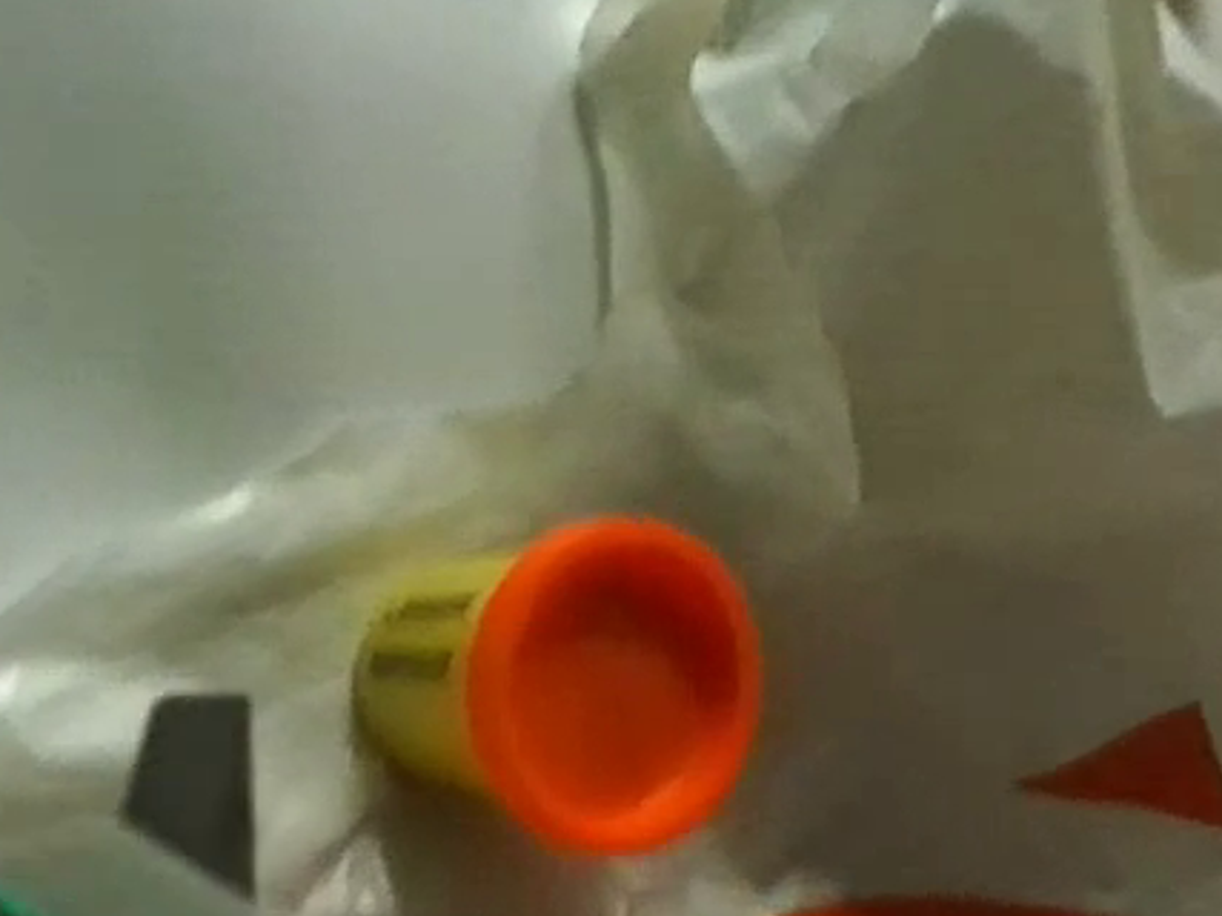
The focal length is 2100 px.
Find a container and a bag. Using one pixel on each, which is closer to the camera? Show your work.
Container: pixel (562, 685), depth ≈ 32.0 cm
Bag: pixel (1100, 499), depth ≈ 37.1 cm
Compare the depths: 32.0 < 37.1
Closer: container
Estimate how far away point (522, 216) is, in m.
0.38
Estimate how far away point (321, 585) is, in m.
0.35
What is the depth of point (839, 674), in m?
0.39
